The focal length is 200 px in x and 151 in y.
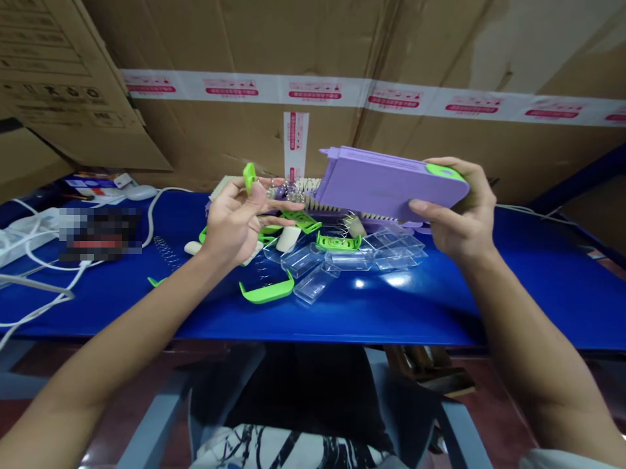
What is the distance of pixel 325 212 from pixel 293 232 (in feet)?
0.35

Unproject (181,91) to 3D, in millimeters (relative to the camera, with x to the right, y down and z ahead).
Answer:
(-212, -305, 317)

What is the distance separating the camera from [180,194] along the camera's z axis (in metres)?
0.49

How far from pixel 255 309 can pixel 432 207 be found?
0.28 metres

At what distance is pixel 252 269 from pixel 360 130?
38.3 cm

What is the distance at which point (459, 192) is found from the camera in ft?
0.68

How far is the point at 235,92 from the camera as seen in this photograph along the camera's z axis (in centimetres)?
32.4

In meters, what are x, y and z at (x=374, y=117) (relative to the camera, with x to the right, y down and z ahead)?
(0.101, -0.261, 0.356)

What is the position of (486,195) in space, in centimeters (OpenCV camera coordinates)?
(17.4, -5.2, 21.9)

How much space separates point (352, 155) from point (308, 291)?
25.1 cm

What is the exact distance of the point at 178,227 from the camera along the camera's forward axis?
0.40m

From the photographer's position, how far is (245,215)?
21.2 cm

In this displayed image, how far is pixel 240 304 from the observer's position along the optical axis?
285 mm

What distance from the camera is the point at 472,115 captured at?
35.9 centimetres

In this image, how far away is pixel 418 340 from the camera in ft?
1.03

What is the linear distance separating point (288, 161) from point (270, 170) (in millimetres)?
52

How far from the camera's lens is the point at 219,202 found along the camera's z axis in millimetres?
227
